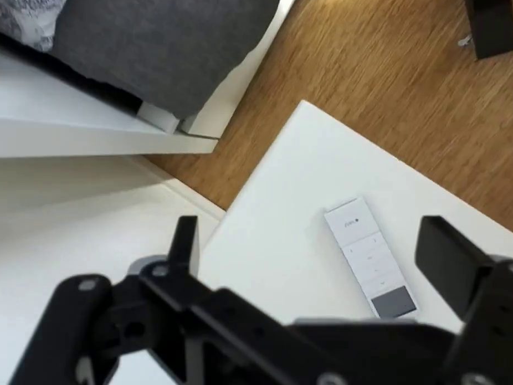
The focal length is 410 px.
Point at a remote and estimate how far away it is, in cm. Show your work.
Pixel: (369, 252)
Edges: (351, 270), (390, 250)
Span in pixels = √((390 − 351)² + (270 − 250)²) = 44 px
Physical span ≈ 4.2 cm
Depth = focal length × physical span / span in pixels = 410 × 4.2 / 44 = 39.1 cm
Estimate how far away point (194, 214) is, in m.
1.00
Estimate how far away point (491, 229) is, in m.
0.39
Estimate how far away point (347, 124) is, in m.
1.01
